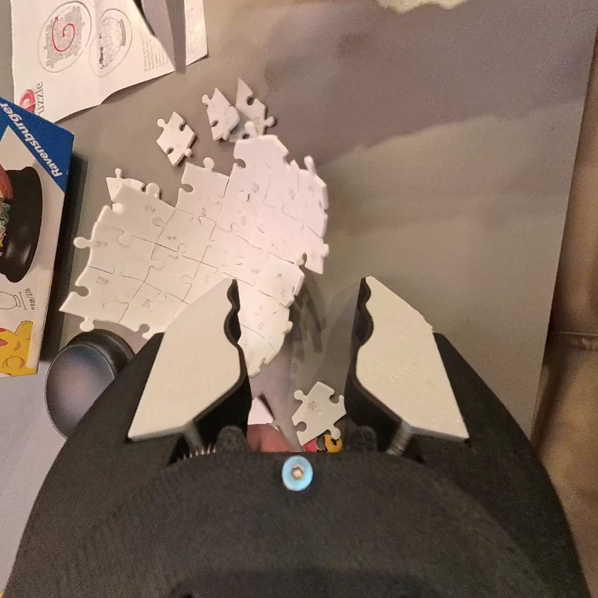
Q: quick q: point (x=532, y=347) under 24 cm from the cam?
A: yes
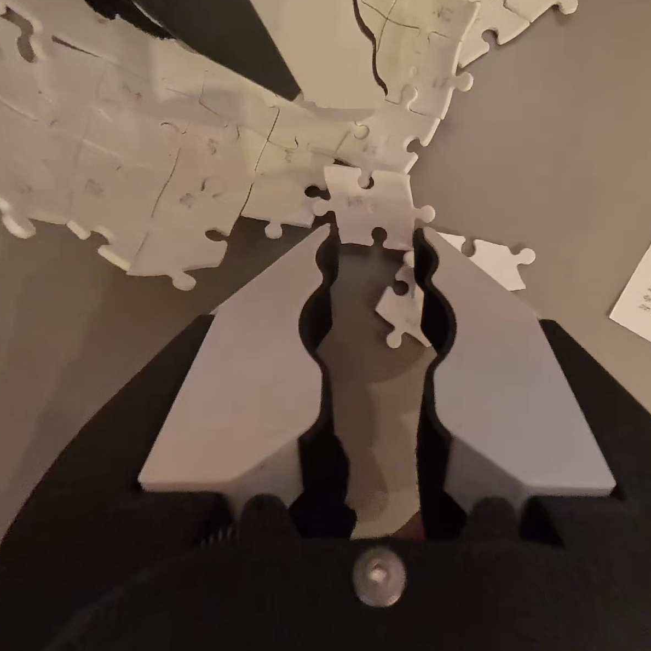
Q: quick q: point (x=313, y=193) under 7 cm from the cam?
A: no
